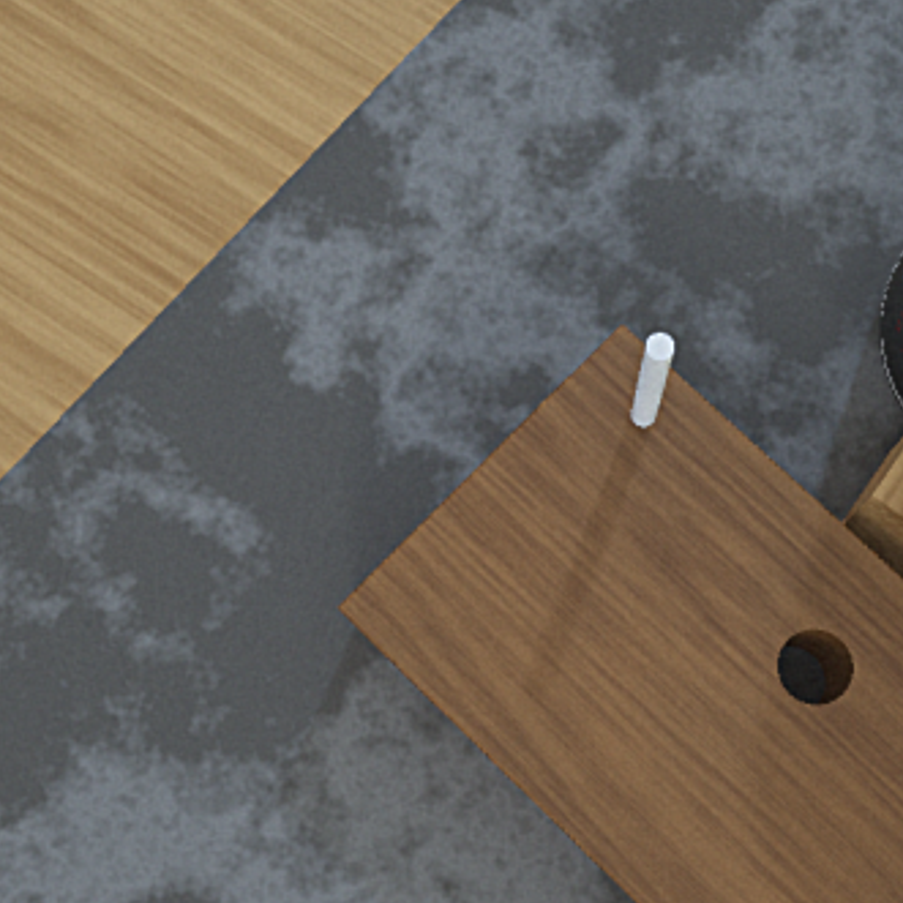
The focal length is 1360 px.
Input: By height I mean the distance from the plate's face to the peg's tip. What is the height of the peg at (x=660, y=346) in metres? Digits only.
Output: 0.043
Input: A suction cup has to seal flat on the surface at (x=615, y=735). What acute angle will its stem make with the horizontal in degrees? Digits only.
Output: 90
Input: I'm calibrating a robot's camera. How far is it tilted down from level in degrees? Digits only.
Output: 74
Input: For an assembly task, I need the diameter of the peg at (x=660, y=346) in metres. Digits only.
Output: 0.005
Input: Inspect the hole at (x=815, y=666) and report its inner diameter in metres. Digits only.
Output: 0.016
